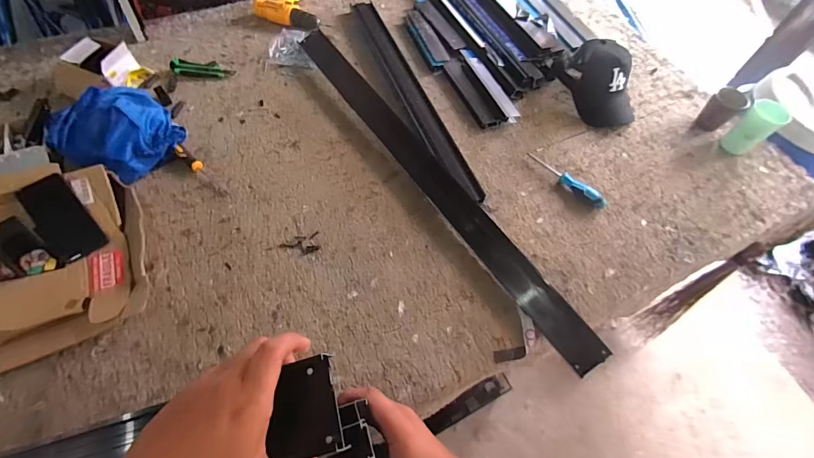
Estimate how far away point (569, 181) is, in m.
0.865
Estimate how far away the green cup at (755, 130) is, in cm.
89.7
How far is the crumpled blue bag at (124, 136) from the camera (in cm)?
82.5
